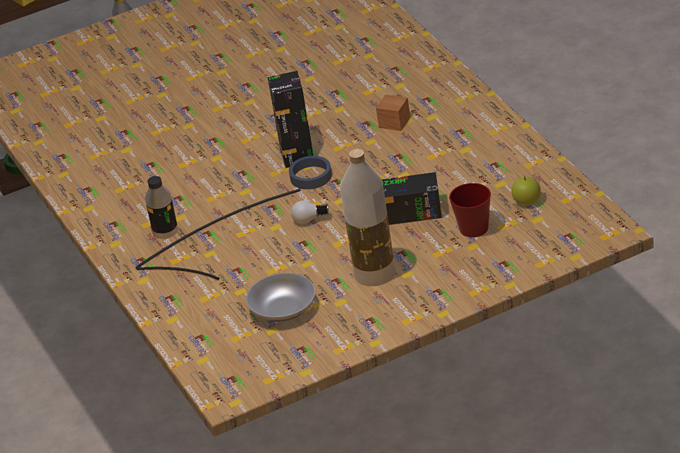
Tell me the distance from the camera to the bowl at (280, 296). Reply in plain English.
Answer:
Depth: 5.04m.
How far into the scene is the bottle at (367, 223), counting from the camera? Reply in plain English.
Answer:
Around 4.94m.
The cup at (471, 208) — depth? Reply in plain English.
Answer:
Roughly 5.06m.
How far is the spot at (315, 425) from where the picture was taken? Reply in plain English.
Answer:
Roughly 5.74m.
